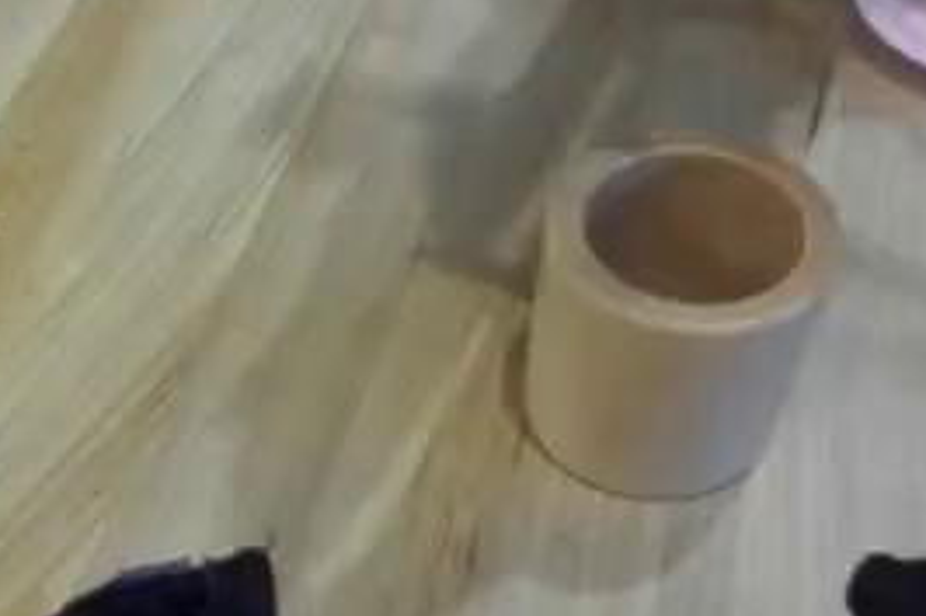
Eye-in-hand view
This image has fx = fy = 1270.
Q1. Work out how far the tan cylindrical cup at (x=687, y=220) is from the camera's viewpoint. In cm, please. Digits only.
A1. 27.9

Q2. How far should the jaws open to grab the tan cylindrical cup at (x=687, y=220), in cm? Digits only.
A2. 5.2

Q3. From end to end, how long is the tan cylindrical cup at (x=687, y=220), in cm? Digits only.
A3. 7.6

